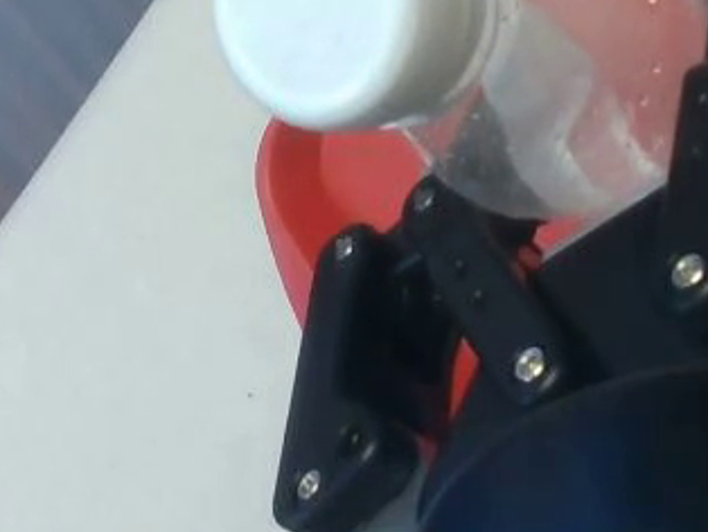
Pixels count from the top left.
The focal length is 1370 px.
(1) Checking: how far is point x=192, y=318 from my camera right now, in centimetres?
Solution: 49.3 centimetres
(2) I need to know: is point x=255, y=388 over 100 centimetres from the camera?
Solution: no
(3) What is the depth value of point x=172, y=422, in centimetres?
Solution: 50.4 centimetres
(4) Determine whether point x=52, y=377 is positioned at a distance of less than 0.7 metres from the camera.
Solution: yes
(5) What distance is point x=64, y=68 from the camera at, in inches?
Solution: 21.2 inches
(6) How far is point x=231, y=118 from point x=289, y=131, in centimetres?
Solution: 3.8 centimetres
